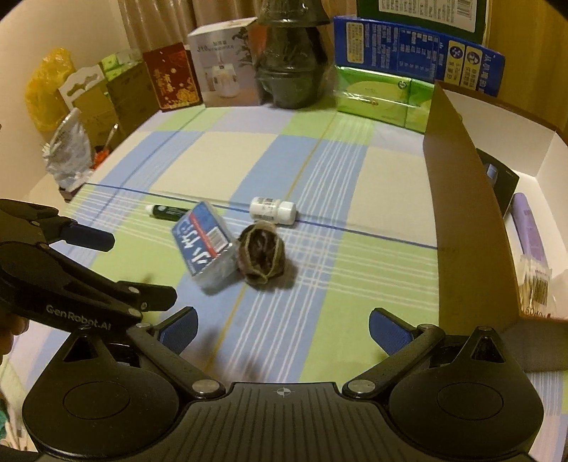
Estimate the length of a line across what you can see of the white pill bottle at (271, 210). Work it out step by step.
True span ≈ 5.3 cm
Edges: (249, 207), (296, 214)
Apparent span = √((296 - 249)² + (214 - 207)²) = 48 px
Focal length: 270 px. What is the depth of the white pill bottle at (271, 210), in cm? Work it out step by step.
Distance = focal length × true span / apparent span = 270 × 5.3 / 48 = 29.8 cm
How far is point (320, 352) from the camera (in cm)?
20.9
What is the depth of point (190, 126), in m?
0.478
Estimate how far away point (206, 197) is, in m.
0.340
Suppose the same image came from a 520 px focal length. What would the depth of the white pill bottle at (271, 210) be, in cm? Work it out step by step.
Distance = focal length × true span / apparent span = 520 × 5.3 / 48 = 57.4 cm
